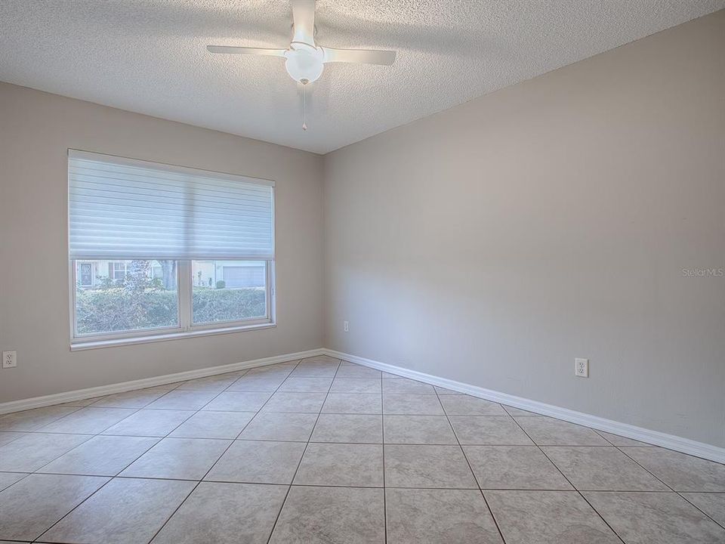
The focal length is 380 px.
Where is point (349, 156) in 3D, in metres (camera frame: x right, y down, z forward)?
(-0.15, -1.34, 4.39)

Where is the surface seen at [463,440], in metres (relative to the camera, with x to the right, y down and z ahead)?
(0.64, 1.06, 2.39)

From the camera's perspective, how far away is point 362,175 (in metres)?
4.23

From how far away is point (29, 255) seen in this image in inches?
115

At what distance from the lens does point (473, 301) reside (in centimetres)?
321

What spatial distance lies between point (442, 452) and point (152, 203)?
3245mm

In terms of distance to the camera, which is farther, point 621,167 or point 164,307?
point 164,307

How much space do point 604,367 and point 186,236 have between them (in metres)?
3.70

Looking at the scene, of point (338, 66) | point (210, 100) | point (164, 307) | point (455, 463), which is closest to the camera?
point (455, 463)

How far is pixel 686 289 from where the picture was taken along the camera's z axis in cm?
219

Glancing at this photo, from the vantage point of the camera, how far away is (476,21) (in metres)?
2.17

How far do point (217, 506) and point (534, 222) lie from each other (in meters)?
2.66

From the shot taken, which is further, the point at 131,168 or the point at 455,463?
the point at 131,168

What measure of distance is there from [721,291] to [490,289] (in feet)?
4.52

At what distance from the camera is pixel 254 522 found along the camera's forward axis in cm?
163

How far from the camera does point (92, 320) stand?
10.8ft

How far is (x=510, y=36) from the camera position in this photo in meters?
2.31

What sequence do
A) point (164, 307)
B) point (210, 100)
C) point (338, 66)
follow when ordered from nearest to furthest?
point (338, 66) → point (210, 100) → point (164, 307)

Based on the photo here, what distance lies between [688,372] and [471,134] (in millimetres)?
2245

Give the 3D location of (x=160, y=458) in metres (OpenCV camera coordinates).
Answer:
(-1.16, 1.06, 2.16)

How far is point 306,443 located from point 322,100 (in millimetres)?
2635

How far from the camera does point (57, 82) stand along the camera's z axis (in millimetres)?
2818

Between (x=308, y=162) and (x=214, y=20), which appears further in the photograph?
(x=308, y=162)
